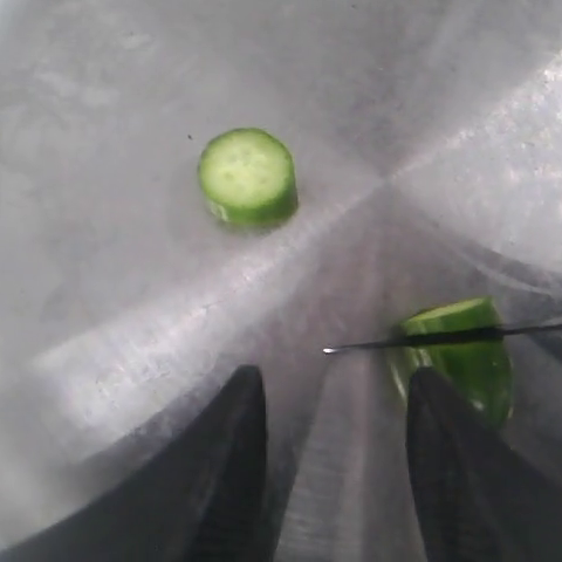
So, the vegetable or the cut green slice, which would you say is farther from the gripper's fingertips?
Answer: the cut green slice
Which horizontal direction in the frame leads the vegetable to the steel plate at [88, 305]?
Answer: left
